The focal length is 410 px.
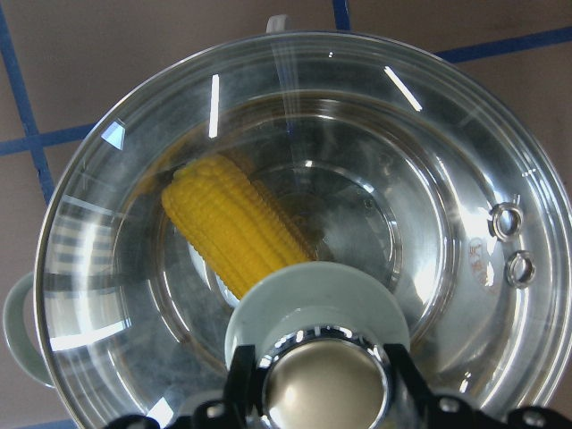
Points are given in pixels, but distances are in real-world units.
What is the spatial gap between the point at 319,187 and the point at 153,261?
0.371 ft

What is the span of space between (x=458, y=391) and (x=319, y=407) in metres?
0.125

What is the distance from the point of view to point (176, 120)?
180mm

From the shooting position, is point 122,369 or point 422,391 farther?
point 122,369

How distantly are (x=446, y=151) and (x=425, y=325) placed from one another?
0.119 meters

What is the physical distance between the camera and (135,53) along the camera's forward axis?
0.294 m

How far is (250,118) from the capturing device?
0.671ft

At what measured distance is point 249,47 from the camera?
174 mm

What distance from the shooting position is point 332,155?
25.9cm

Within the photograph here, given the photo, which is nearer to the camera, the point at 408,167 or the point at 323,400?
the point at 323,400

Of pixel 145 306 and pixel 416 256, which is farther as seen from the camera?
pixel 416 256

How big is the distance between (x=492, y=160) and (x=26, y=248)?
333mm

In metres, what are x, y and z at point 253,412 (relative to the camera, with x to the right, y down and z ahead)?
(-0.012, 0.065, 0.134)

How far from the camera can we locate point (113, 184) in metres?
0.183

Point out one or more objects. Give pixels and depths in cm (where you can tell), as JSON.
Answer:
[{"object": "corn", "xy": [232, 229], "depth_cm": 22.3}, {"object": "lid", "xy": [447, 179]}]

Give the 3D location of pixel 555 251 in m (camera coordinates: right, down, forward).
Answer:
(0.118, 0.018, 0.184)

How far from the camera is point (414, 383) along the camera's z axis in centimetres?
12.5

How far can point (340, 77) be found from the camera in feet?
0.614
